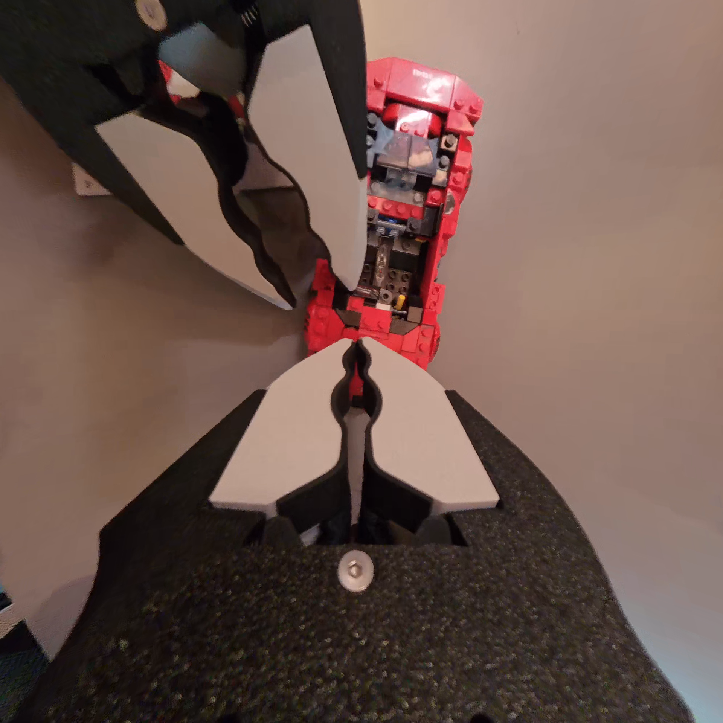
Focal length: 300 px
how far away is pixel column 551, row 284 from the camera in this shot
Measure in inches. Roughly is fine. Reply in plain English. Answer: I'd estimate 8 inches.
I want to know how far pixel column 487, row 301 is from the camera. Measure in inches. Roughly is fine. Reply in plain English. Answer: Roughly 7 inches from the viewpoint.
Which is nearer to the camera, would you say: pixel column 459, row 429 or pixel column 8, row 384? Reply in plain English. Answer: Going with pixel column 459, row 429.
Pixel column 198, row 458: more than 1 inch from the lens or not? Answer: Yes
